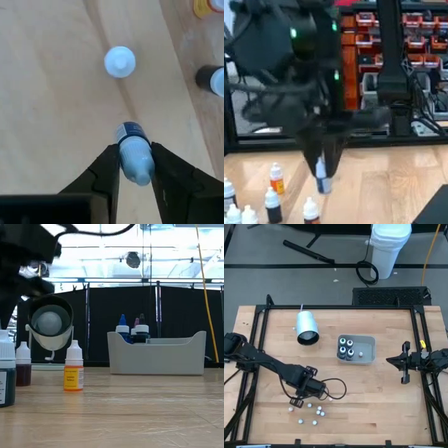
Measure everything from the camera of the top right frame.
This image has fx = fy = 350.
the point at (326, 30) further from lens than the table at (371, 207)
Answer: no
the point at (277, 199) further from lens than the point at (376, 147)
Answer: no
the point at (252, 186) further from lens than the point at (258, 140)
Answer: no
the point at (351, 40) further from lens than the point at (243, 149)
Answer: yes
Give me the direct distance from the point at (351, 40) to the point at (243, 149).
Answer: 70.3 inches
